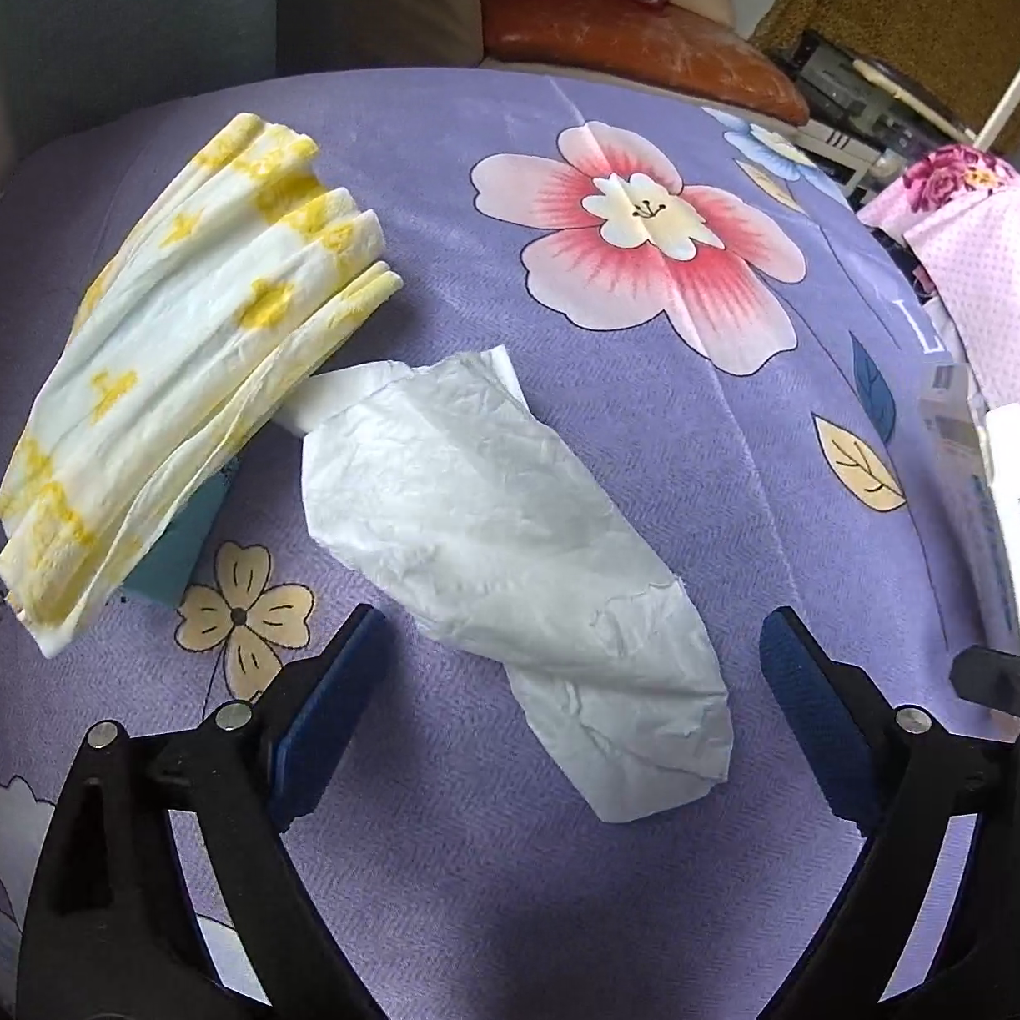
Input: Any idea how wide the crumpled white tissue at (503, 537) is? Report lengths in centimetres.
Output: 4.8 centimetres.
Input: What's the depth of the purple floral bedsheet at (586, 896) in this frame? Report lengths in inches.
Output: 3.9 inches.
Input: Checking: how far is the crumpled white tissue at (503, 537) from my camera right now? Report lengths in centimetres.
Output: 10.4 centimetres.
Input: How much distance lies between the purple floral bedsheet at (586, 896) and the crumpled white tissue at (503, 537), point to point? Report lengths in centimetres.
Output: 9.6 centimetres.
